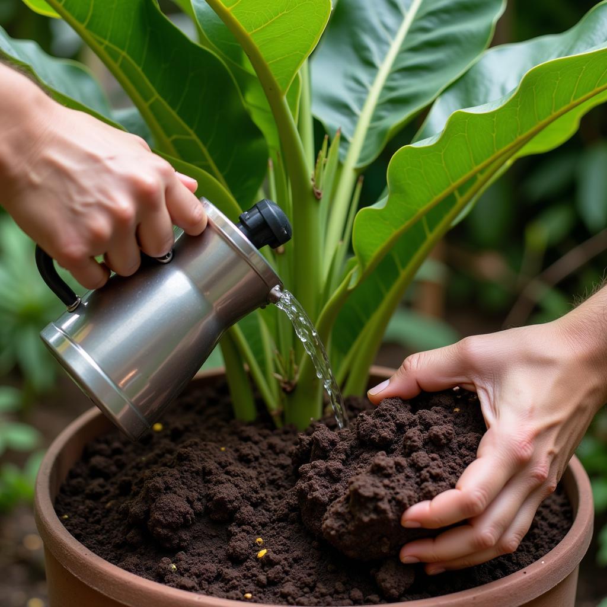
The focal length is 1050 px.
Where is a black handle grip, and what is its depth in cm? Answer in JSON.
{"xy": [55, 280], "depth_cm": 68.9}
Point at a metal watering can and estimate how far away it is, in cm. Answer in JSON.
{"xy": [163, 315], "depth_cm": 67.8}
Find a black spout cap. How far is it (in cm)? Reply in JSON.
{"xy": [265, 224], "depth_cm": 69.5}
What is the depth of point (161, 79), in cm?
79.4
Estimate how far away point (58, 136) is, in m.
0.627
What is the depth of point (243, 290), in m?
0.696
